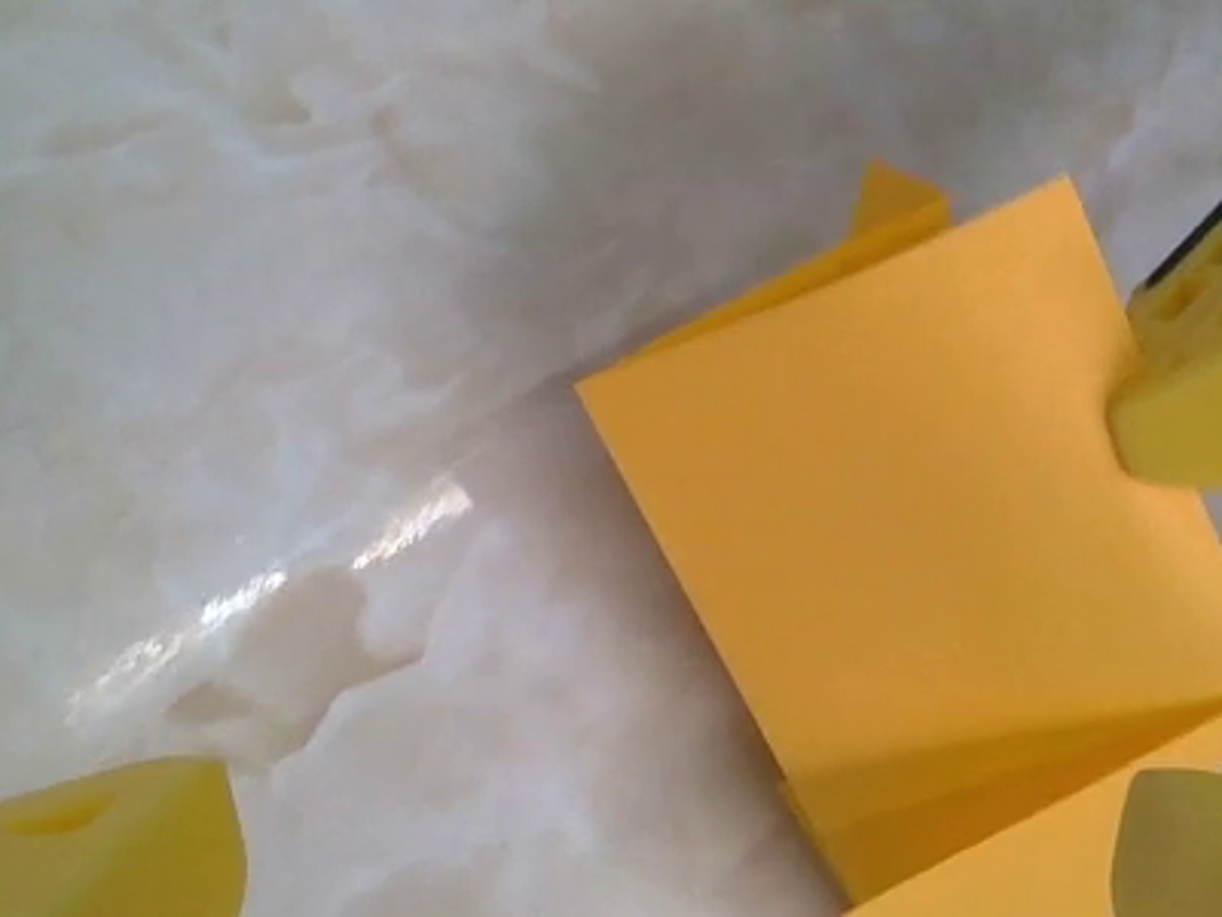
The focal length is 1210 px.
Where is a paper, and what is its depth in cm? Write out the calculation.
Position in the image: (939, 527)
Edges: (749, 711), (1199, 498)
Apparent size = √((1199 - 749)² + (711 - 498)²) = 498 px
Actual size ≈ 8.6 cm
Distance from the camera = focal length × actual size / apparent size = 1210 × 8.6 / 498 = 20.9 cm
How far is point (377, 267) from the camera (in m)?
0.246
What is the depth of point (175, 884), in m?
0.083
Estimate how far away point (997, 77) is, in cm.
35.3
